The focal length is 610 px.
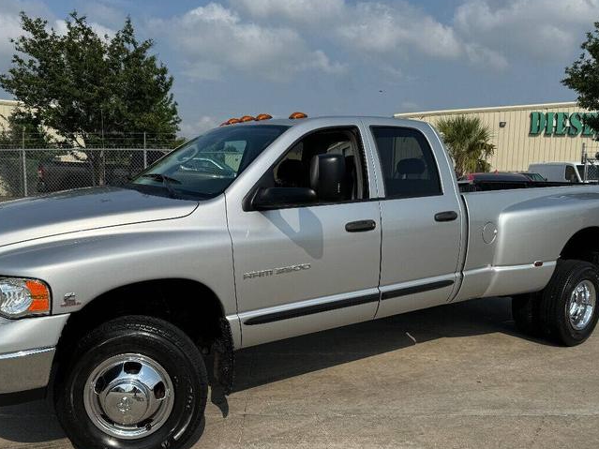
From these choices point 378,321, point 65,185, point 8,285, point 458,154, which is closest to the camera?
point 8,285

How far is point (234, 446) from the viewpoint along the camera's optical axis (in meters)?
3.53

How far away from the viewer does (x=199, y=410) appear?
3358mm

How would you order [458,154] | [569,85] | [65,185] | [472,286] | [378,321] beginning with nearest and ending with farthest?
1. [472,286]
2. [378,321]
3. [65,185]
4. [569,85]
5. [458,154]

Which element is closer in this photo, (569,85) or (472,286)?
(472,286)

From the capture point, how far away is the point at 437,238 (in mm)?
4526

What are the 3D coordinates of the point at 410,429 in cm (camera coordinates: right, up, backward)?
(68, -127, -378)

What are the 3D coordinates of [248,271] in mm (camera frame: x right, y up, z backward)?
(-300, -277, -3595)

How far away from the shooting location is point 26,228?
3.13 m

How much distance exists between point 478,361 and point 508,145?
1364 inches

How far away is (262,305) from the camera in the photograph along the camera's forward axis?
12.2 feet

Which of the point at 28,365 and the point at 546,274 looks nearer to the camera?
the point at 28,365

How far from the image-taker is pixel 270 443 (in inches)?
140

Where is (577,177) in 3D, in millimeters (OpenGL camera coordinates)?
(8054, 1349, -18097)

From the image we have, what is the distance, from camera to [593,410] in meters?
4.14

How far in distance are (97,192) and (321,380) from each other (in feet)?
7.05

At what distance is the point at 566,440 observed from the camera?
3675 millimetres

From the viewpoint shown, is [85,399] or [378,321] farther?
[378,321]

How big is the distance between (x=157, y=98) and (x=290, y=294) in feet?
54.6

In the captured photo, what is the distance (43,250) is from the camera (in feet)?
9.91

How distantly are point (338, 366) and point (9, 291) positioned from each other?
2.78 metres

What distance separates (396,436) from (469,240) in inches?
68.2

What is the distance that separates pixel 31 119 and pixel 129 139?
3.30 m
